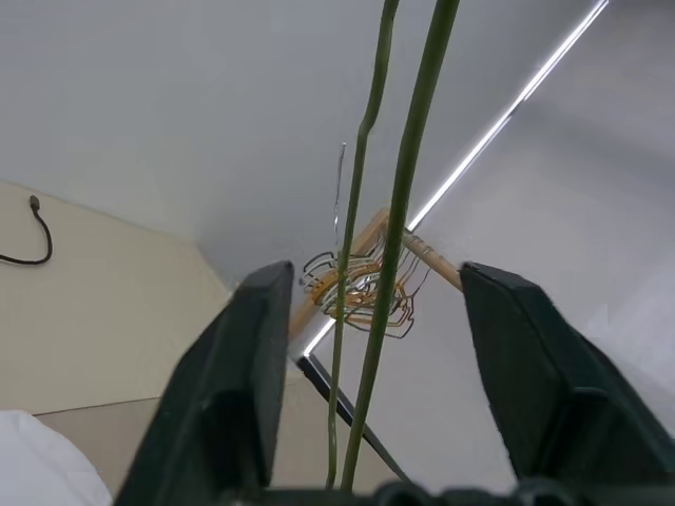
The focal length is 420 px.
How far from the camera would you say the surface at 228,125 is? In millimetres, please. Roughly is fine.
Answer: 773 millimeters
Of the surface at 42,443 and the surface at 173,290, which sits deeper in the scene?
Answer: the surface at 173,290
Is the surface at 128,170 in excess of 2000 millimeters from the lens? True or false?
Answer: false
